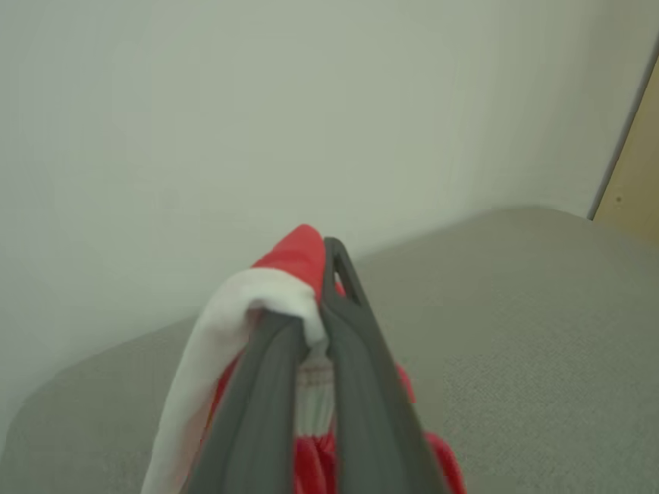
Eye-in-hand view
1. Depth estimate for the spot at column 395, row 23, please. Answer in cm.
42.9
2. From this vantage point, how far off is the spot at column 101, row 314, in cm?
38.1
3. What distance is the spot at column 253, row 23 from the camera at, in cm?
34.2
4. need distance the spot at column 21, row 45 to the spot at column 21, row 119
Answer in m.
0.055
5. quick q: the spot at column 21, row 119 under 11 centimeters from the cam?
no
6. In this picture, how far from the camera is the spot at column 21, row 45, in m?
0.252
